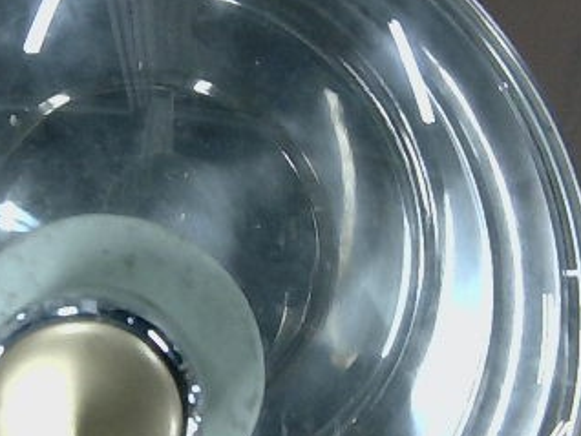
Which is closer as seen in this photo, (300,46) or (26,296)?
(26,296)

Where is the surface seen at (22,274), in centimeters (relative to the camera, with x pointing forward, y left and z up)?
(17.1, 5.5, -1.2)

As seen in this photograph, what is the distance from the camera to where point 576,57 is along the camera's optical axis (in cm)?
34.3

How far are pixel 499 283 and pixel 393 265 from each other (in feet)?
0.211

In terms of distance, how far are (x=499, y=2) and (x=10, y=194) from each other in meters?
0.201

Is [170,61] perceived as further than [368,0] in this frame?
Yes

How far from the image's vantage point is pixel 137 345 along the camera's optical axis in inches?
6.07

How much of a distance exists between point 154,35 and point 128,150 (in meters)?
0.046

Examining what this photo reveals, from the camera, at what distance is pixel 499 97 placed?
219mm

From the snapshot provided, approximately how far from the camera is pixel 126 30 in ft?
0.889

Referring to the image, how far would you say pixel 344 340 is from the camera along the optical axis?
0.313m

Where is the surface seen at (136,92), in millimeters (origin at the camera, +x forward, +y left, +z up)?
(294, 54, 44)

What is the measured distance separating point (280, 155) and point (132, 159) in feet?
0.175

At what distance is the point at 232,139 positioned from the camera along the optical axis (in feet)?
0.997

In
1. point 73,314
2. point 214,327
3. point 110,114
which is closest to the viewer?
point 73,314

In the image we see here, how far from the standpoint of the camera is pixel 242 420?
18.3cm

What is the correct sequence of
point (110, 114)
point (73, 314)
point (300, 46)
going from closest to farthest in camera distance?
point (73, 314)
point (300, 46)
point (110, 114)

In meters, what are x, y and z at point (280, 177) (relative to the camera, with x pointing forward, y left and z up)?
(0.307, 0.004, 0.015)

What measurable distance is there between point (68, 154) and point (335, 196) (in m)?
0.097

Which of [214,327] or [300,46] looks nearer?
[214,327]

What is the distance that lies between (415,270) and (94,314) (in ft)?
0.521

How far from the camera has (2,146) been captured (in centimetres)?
28.7

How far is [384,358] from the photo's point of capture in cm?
30.5
